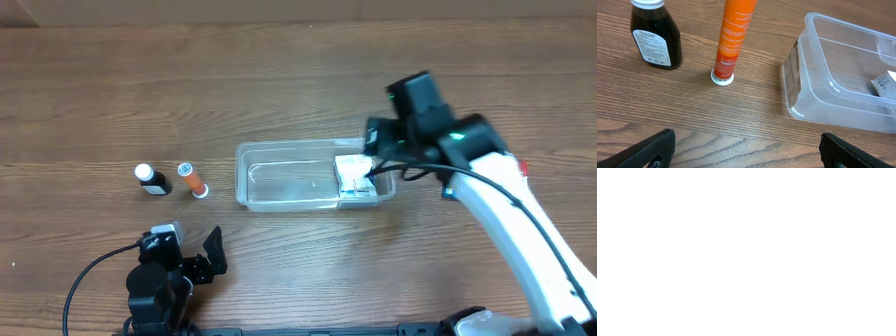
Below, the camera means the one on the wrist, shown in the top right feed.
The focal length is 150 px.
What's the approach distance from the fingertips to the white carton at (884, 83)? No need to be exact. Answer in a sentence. Depth-wise, along the approach, the white carton at (884, 83) lies in front of the fingers by 19 cm.
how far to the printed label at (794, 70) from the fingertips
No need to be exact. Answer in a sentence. The printed label at (794, 70) sits 15 cm from the gripper's fingertips.
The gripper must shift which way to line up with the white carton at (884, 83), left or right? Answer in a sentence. To grasp the white carton at (884, 83), the jaws have to slide right.
